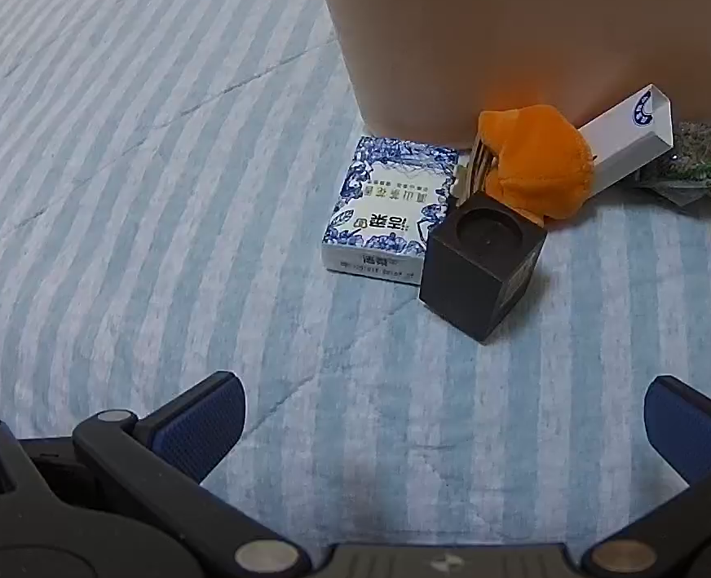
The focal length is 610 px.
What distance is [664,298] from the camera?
0.743 ft

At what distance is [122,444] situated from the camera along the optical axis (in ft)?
0.299

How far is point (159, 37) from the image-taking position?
38.3cm

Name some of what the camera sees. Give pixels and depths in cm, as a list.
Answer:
- blue-and-white box [386, 209]: 24.6 cm
- orange cloth [536, 170]: 23.0 cm
- beige plastic bin [601, 18]: 20.5 cm
- dark wooden block [482, 266]: 20.3 cm
- green packet [690, 158]: 22.0 cm
- white slim box [633, 137]: 21.6 cm

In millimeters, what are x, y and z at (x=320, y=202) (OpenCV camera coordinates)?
(-17, -40, 280)

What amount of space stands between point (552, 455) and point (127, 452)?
0.166 meters

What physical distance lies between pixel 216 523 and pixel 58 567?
0.070ft

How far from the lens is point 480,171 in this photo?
0.249m

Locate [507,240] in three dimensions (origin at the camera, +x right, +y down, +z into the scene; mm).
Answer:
(54, -17, 214)

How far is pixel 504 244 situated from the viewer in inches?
8.36

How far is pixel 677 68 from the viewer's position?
0.225 metres

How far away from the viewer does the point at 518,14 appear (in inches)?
8.13

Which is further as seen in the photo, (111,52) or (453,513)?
(111,52)

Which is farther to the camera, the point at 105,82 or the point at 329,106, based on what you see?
the point at 105,82

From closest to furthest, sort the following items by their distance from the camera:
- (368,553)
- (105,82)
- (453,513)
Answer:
(368,553) < (453,513) < (105,82)

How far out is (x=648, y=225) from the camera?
0.799 feet

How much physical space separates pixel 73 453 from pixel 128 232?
0.705 ft

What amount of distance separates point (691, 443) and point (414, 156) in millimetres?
183
